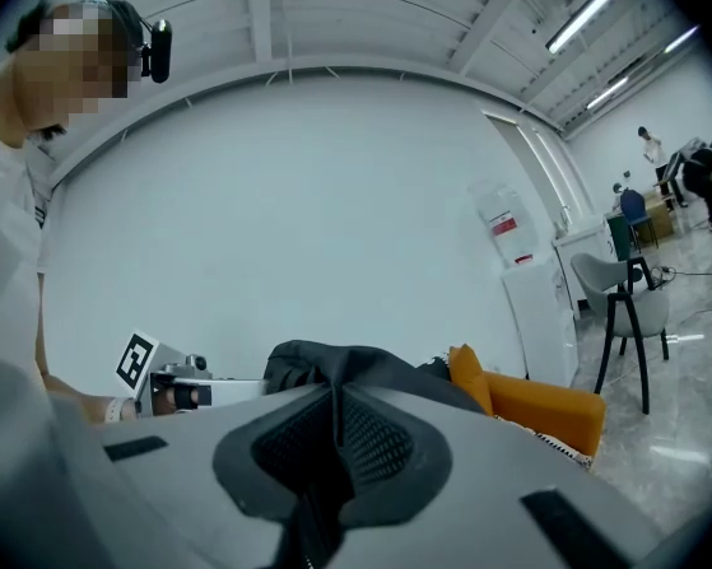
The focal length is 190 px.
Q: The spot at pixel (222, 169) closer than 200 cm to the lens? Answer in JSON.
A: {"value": true}
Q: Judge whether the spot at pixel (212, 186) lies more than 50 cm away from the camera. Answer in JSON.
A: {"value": true}
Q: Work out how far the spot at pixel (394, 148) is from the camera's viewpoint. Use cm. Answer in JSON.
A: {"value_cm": 104.0}
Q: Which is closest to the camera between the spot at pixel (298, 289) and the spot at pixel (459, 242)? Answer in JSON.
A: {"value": "spot at pixel (298, 289)"}
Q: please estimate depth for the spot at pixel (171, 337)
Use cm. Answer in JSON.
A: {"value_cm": 61.2}
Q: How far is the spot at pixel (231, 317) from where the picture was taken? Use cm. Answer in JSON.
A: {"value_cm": 69.2}
